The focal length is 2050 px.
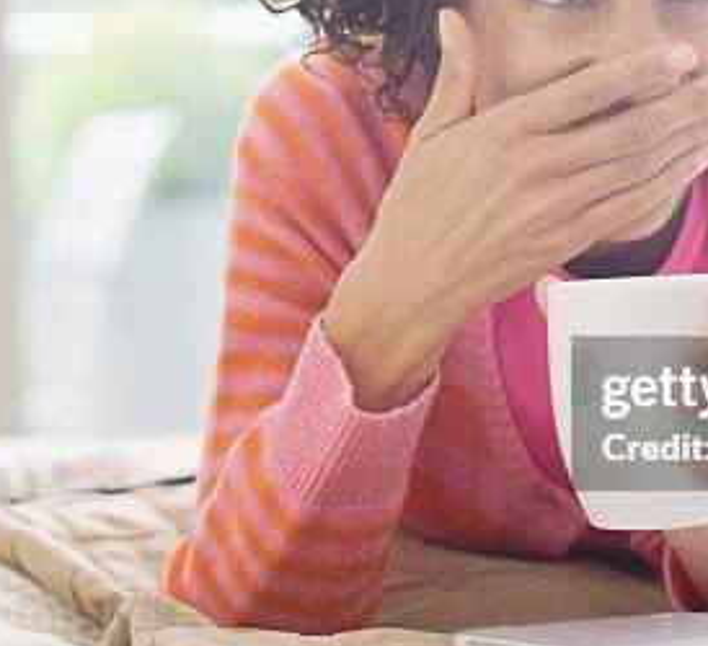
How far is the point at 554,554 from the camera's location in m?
1.15

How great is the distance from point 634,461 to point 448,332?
108 mm

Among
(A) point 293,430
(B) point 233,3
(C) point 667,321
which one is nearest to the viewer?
(C) point 667,321

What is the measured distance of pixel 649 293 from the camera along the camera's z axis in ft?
2.61

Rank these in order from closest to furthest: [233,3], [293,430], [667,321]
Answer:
[667,321]
[293,430]
[233,3]

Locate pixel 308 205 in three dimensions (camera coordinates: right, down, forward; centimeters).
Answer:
(-2, -6, 108)

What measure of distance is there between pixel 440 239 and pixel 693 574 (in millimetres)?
209

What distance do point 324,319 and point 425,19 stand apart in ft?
0.59

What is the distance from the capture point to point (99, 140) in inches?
105

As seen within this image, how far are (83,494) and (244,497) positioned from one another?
360 mm

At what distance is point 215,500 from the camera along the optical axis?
99 centimetres

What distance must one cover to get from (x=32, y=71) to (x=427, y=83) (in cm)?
169

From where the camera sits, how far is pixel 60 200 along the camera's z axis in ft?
8.76

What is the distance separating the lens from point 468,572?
112cm

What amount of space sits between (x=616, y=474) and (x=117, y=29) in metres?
1.90

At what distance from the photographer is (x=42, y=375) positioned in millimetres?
2689

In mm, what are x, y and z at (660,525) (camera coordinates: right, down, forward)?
(132, 87, 886)

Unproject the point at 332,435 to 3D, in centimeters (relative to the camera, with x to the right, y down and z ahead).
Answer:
(-1, 5, 92)

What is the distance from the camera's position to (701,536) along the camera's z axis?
3.06 ft

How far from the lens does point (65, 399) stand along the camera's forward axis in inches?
106

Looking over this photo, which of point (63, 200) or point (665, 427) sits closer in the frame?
point (665, 427)

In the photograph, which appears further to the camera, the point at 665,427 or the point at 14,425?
the point at 14,425

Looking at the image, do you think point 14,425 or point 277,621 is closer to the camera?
point 277,621
